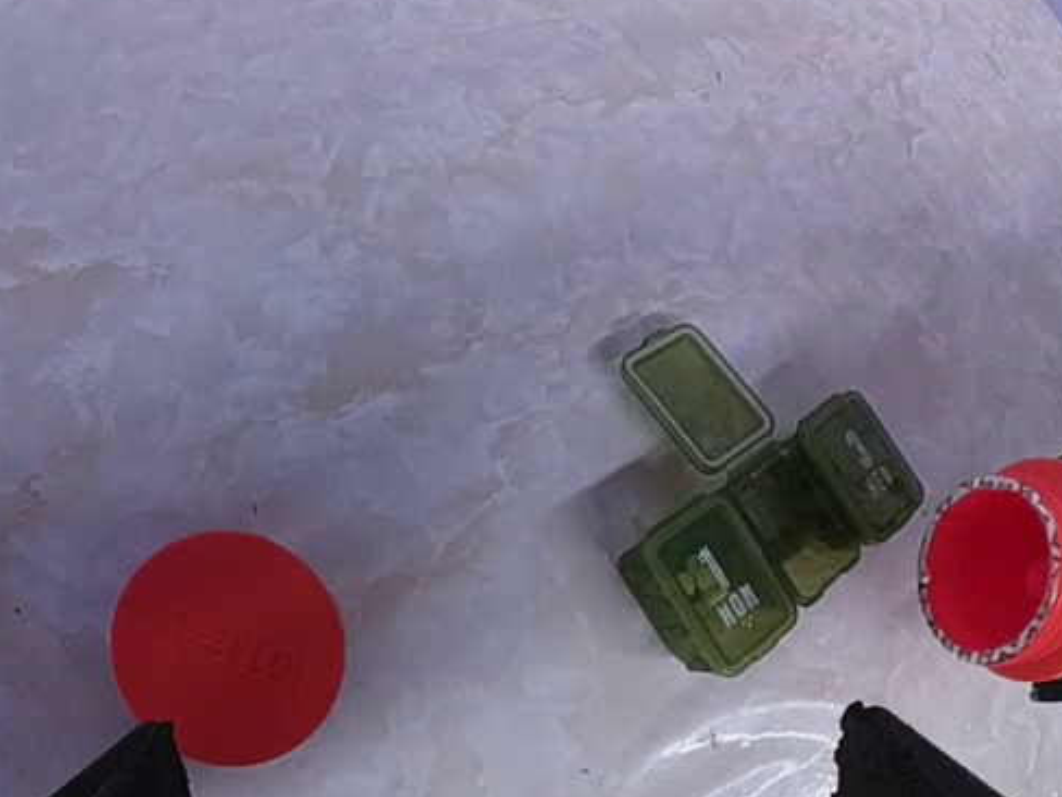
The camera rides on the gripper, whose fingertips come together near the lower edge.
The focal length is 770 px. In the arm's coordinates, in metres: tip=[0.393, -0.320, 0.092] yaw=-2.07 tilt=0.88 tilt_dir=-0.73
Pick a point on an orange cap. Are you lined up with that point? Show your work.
Orange cap: at (227, 636)
Going straight down, the gripper lands at: (417, 733)
Gap right in the picture ~ -0.043 m
Gap up in the picture ~ 0.021 m
Picture right, in the arm's axes = (cos(yaw), sin(yaw)) = (cos(-2.07), sin(-2.07)) = (-0.479, -0.878)
Picture up, in the arm's axes = (-sin(yaw), cos(yaw)) = (0.878, -0.479)
Move = gap right * picture right + gap up * picture up = -0.043 * (-0.479, -0.878) + 0.021 * (0.878, -0.479) = (0.039, 0.028) m
Goal = tip + move = (0.393, -0.320) + (0.039, 0.028) = (0.432, -0.292) m
Distance to move = sqrt(0.039**2 + 0.028**2) = 0.048 m
Lined up (within 0.02 m)? 0.048 >= 0.02, so no
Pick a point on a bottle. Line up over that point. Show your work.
Bottle: at (1058, 565)
Going straight down, the gripper lands at: (417, 733)
Gap right in the picture ~ 0.109 m
Gap up in the picture ~ 0.023 m
Picture right, in the arm's axes = (cos(yaw), sin(yaw)) = (cos(-2.07), sin(-2.07)) = (-0.479, -0.878)
Picture up, in the arm's axes = (-sin(yaw), cos(yaw)) = (0.878, -0.479)
Move = gap right * picture right + gap up * picture up = 0.109 * (-0.479, -0.878) + 0.023 * (0.878, -0.479) = (-0.032, -0.107) m
Goal = tip + move = (0.393, -0.320) + (-0.032, -0.107) = (0.361, -0.427) m
Distance to move = sqrt((-0.032)**2 + (-0.107)**2) = 0.112 m
Lined up already (within 0.02 m)? 0.112 >= 0.02, so no
